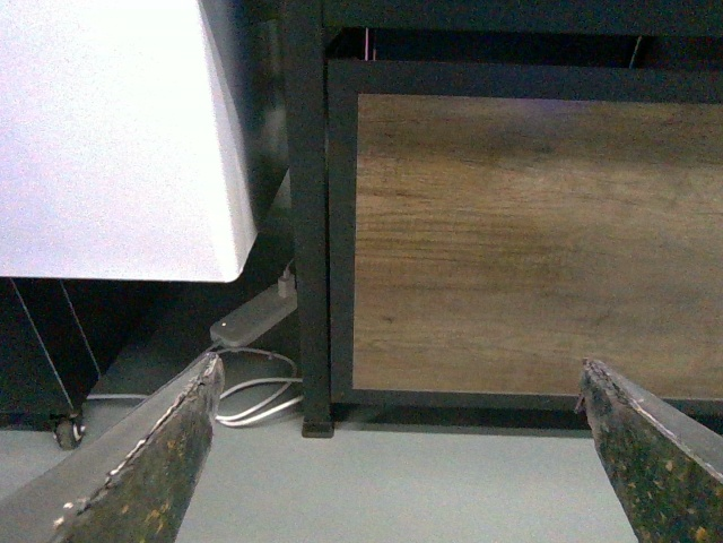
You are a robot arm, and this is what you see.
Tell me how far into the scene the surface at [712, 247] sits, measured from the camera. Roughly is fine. 48cm.
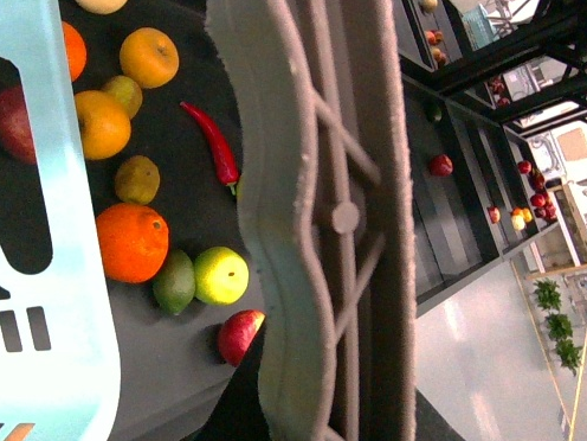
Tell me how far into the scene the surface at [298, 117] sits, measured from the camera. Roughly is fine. 6cm.
